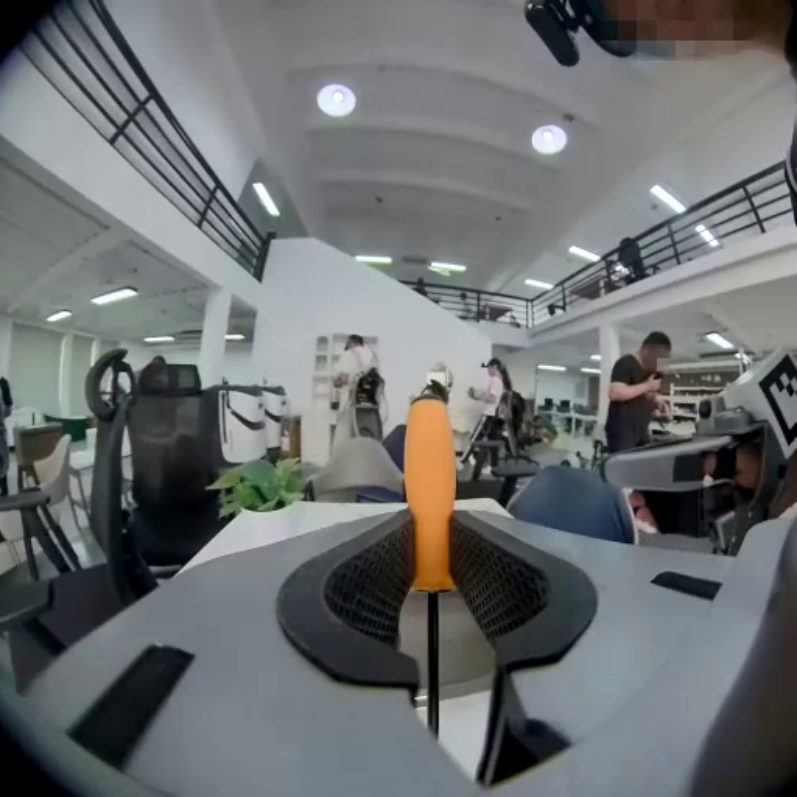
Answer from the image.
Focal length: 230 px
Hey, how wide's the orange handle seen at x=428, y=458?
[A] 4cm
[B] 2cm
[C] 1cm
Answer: [B]
